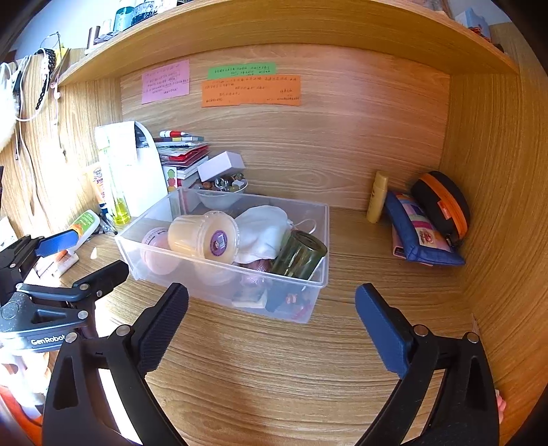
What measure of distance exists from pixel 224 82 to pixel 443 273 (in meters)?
0.55

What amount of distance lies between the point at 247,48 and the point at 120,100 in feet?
1.20

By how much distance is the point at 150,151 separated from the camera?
1.032 feet

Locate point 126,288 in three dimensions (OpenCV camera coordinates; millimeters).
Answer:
(-207, 87, 245)

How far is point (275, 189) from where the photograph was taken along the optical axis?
45.6 cm

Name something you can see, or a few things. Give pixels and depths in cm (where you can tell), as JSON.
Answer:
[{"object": "yellow tube", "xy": [377, 196], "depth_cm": 36.5}, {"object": "cream jar", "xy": [202, 237], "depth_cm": 20.2}, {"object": "dark green glass", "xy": [298, 256]}, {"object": "white cloth", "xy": [264, 230], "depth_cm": 23.6}, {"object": "clear plastic bin", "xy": [322, 274]}]

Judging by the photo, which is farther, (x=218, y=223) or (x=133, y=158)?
(x=133, y=158)

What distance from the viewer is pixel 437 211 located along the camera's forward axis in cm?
26.1

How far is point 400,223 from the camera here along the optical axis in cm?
30.1

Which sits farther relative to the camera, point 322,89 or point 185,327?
point 322,89

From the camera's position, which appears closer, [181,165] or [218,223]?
[218,223]

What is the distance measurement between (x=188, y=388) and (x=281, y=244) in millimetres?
182

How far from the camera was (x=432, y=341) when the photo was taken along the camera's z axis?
0.175 feet

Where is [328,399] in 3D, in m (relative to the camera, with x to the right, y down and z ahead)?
(0.053, 0.158, 0.143)

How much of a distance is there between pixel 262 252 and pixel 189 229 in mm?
81

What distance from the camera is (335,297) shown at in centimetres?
25.0

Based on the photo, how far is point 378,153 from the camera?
0.37 metres

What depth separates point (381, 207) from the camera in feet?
1.22
